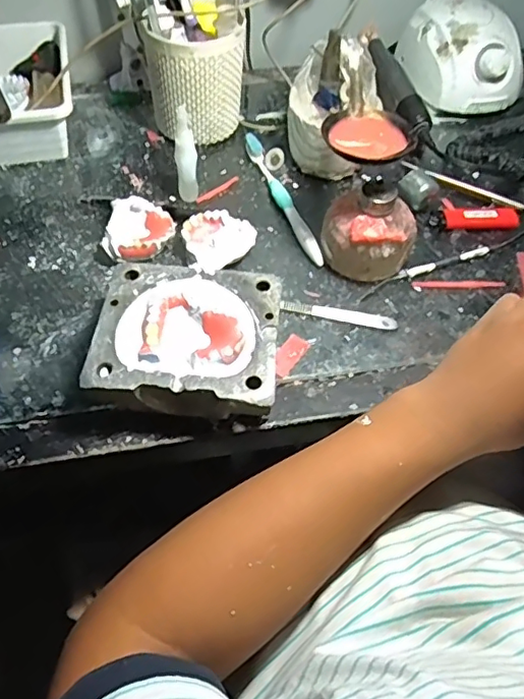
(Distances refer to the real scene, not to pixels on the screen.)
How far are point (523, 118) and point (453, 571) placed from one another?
0.506 m

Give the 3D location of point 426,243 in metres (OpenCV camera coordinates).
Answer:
(0.148, -0.096, 0.525)

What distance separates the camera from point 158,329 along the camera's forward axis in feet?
1.325

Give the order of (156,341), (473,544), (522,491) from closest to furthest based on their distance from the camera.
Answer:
(473,544)
(156,341)
(522,491)

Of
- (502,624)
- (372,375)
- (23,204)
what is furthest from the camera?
(23,204)

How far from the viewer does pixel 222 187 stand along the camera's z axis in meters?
0.551

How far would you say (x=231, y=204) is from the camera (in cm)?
54.3

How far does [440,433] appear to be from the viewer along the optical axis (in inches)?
14.33

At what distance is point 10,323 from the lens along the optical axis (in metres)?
0.446

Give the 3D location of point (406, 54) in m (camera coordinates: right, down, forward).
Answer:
(0.165, -0.339, 0.666)

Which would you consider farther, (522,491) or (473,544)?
(522,491)

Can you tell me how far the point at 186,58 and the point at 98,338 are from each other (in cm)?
28.3

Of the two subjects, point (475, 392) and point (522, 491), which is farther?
point (522, 491)

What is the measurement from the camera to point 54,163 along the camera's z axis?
0.566 meters

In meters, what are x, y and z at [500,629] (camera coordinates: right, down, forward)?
(0.121, 0.143, 0.299)

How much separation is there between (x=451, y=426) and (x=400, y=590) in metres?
0.103

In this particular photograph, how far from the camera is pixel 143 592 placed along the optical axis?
311 mm

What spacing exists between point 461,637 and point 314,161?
415 millimetres

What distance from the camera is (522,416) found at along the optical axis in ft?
1.208

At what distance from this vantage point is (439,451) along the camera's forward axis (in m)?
0.360

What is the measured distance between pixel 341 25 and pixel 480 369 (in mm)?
488

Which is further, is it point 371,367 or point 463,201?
point 463,201
